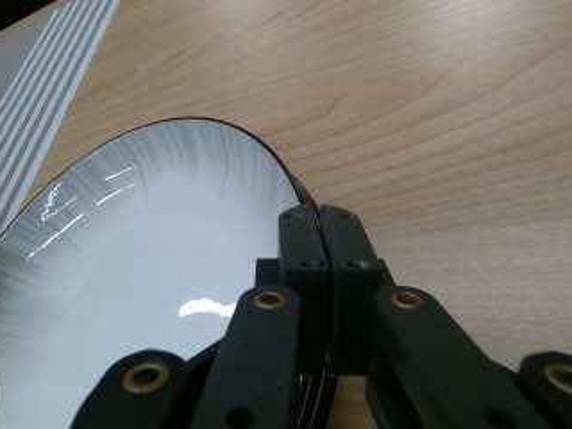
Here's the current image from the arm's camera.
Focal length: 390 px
point x=297, y=294 distance from viewpoint (cm) ... 7.7
estimated depth of point x=0, y=403 (cm) ... 16.2
range offset point x=329, y=95 behind point x=215, y=202 (cm) ... 4.0
additional distance point x=24, y=165 beyond point x=522, y=27 (cm) ... 15.6
lens-to-point x=335, y=329 distance (cm) ... 7.8
est. distance point x=24, y=165 to point x=0, y=403 (cm) ... 23.6
3D dist point x=329, y=95 to point x=335, y=329 (cm) ... 15.9
point-to-point distance point x=215, y=202–point x=522, y=27 (cm) ... 16.1
